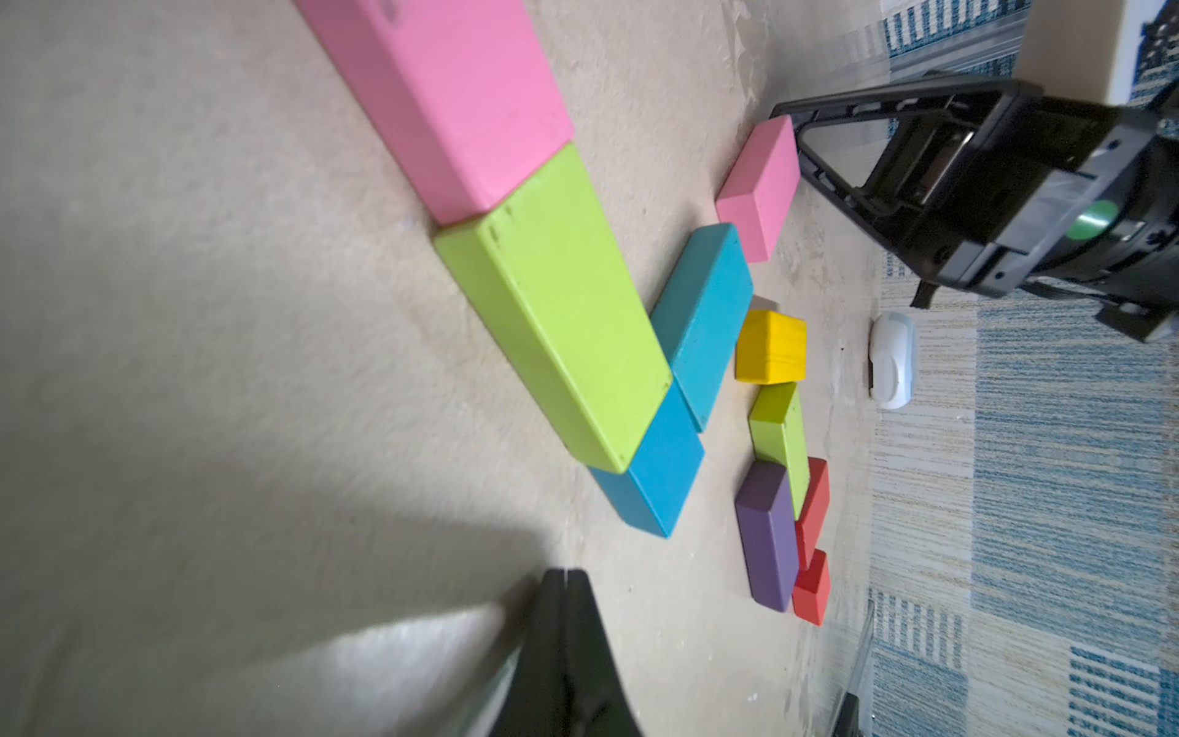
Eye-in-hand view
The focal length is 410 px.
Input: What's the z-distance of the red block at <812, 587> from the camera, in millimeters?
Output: Approx. 243 mm
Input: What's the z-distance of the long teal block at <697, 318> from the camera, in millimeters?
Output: Approx. 115 mm
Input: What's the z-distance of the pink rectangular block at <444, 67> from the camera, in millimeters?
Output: Approx. 56 mm
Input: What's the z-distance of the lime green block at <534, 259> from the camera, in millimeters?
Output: Approx. 69 mm
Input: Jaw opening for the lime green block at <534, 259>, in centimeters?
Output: Approx. 3.1 cm
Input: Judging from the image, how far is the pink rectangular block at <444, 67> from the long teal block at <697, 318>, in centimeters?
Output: Approx. 8.4 cm
